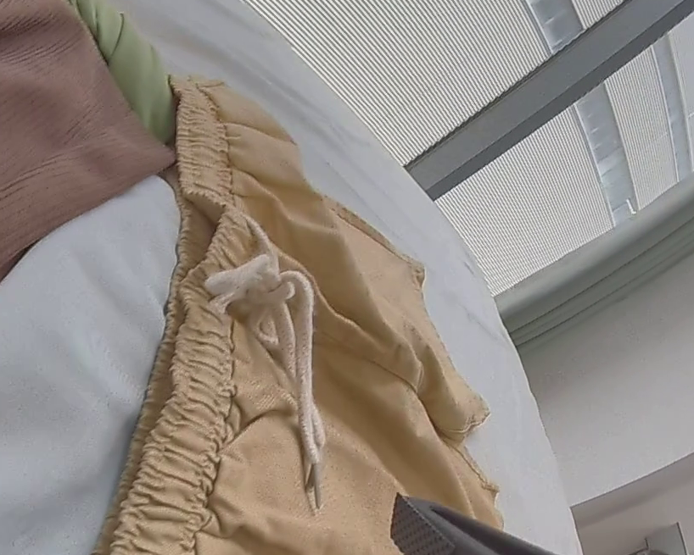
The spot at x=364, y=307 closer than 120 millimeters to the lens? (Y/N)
N
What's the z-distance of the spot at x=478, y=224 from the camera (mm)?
1760
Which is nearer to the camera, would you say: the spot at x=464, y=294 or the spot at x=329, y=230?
spot at x=329, y=230
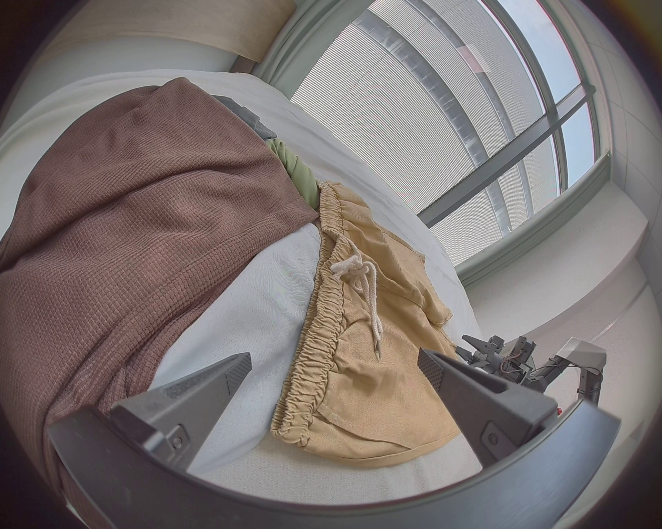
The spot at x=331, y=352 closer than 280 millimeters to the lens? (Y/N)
Y
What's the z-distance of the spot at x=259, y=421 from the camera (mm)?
87
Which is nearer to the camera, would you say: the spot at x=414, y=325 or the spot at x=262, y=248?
spot at x=262, y=248
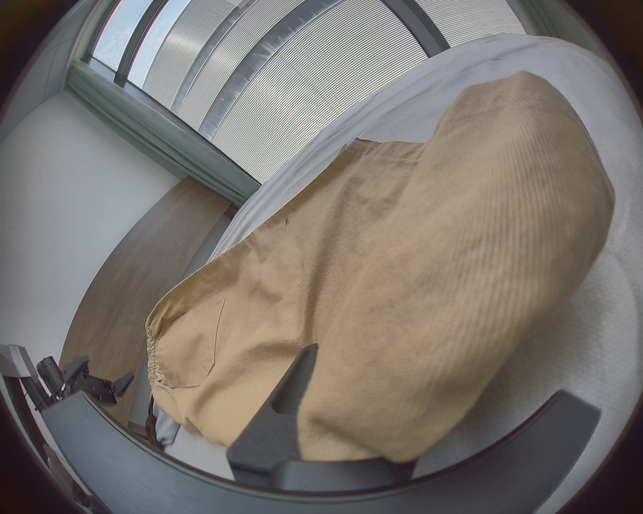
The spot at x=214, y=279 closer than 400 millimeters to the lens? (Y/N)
Y
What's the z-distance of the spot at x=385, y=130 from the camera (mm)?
190
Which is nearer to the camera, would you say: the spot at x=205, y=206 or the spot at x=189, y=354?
spot at x=189, y=354
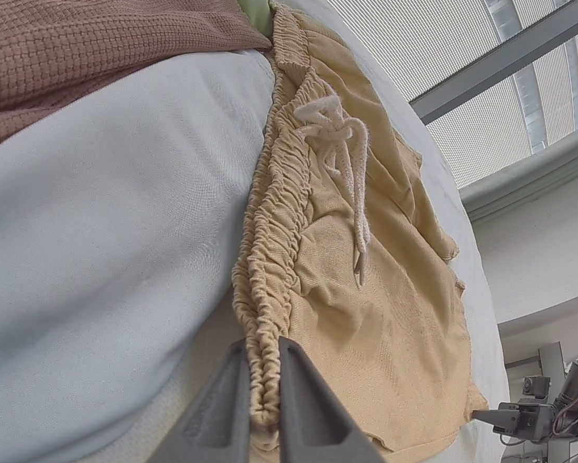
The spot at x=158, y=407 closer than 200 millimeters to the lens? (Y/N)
Y
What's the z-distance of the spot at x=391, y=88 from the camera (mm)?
906
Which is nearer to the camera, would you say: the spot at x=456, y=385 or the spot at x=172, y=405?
spot at x=172, y=405
